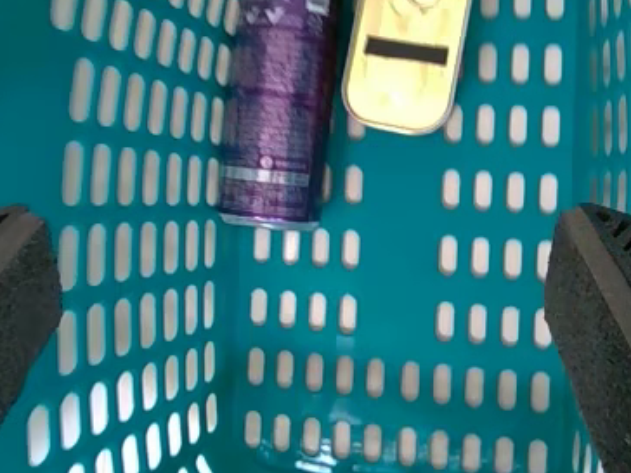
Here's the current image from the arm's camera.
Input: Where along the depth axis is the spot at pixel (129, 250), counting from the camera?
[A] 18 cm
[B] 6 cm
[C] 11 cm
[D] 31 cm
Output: [D] 31 cm
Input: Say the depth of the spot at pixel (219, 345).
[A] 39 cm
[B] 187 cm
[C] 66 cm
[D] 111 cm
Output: [A] 39 cm
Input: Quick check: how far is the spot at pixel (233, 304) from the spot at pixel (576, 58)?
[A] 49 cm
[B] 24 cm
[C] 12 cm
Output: [B] 24 cm
